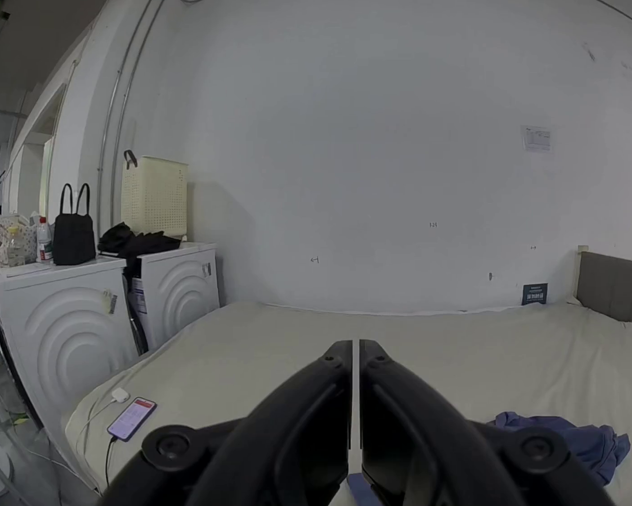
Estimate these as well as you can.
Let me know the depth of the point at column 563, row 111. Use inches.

34.4

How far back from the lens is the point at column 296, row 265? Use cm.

148.1

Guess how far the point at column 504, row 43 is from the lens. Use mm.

918

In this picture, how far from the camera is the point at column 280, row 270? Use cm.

151.6

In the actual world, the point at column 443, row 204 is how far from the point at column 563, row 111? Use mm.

1079

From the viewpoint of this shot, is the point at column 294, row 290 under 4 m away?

Yes.

